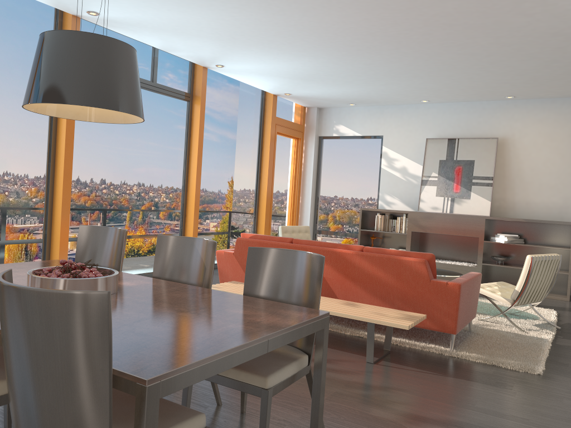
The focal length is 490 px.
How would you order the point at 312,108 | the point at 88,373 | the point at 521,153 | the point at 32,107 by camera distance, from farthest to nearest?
the point at 312,108, the point at 521,153, the point at 32,107, the point at 88,373

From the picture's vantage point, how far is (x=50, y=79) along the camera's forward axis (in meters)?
2.22

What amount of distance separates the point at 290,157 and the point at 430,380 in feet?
22.5

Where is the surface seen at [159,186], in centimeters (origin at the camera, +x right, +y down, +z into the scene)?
(-181, -33, 710)

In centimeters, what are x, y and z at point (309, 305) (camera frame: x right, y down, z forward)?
(13, 50, 258)

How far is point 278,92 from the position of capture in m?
8.94

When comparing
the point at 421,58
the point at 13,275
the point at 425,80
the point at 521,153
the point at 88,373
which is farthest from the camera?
the point at 521,153

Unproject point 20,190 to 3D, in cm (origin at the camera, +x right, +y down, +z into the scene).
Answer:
(-287, -21, 536)

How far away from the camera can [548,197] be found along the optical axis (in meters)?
8.02

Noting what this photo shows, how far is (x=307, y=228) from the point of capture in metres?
7.90

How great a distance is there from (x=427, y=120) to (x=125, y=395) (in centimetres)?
824

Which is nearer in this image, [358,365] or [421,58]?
[358,365]

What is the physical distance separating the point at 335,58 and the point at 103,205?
3.57 metres

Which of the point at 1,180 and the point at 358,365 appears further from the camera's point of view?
the point at 1,180

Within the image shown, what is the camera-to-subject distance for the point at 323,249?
470 centimetres

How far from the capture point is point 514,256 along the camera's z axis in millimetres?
8134

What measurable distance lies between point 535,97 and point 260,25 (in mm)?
5051

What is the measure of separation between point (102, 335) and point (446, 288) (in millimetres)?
3375

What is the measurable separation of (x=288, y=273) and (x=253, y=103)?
6.63 metres

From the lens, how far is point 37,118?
546cm

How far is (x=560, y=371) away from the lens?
3960 millimetres

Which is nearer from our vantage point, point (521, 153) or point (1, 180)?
point (1, 180)

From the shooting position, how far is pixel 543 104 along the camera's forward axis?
8.09 metres
